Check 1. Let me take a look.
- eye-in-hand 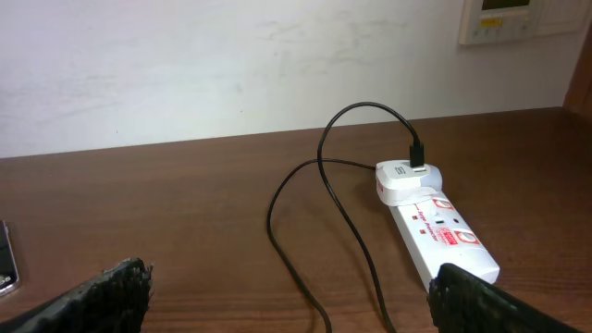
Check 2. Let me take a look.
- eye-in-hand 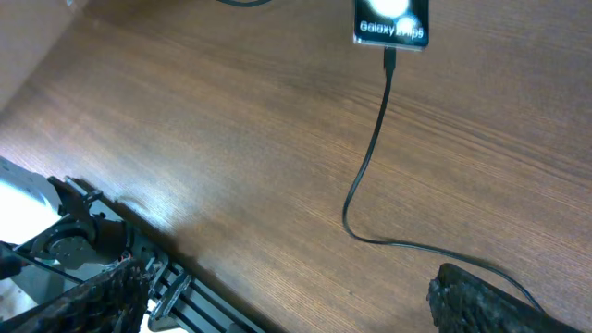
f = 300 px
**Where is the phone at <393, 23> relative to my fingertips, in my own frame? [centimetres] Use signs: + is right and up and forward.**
8.7, 7.6, 22.1

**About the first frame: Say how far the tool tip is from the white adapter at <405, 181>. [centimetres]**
27.3

